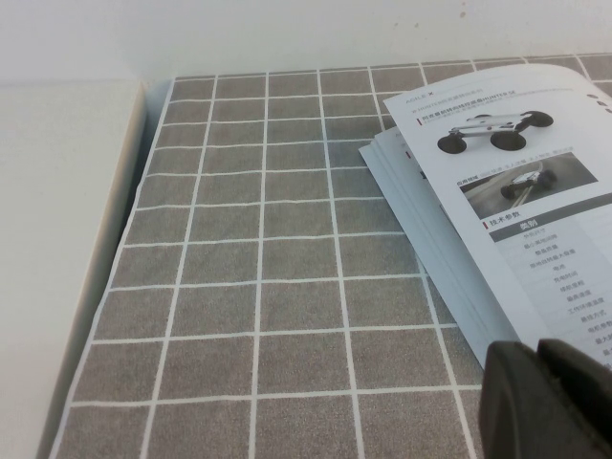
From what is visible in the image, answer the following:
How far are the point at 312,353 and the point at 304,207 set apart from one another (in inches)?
5.31

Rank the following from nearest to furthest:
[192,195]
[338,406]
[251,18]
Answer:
[338,406]
[192,195]
[251,18]

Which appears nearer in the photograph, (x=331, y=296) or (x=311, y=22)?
(x=331, y=296)

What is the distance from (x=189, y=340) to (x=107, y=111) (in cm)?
31.0

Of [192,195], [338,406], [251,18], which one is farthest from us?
[251,18]

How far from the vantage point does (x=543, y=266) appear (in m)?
0.326

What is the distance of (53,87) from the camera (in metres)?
0.595

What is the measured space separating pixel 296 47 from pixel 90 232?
0.298 m

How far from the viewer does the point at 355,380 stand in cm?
30.6

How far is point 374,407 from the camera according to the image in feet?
0.961

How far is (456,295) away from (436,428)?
0.300ft

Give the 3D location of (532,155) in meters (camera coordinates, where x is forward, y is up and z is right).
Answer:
(0.386, 0.054, 0.153)

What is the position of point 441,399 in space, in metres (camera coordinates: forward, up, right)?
(0.295, -0.083, 0.071)

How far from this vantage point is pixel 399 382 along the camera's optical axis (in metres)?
0.304

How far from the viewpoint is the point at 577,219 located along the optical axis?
1.128 ft

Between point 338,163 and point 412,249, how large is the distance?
0.387ft

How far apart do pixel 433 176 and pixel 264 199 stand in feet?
0.413

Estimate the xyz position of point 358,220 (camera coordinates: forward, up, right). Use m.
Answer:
(0.411, 0.012, 0.040)

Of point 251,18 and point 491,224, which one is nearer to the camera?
point 491,224

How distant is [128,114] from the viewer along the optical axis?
547mm

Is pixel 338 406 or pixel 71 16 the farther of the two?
pixel 71 16

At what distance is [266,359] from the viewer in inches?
12.54

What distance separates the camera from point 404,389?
11.82 inches
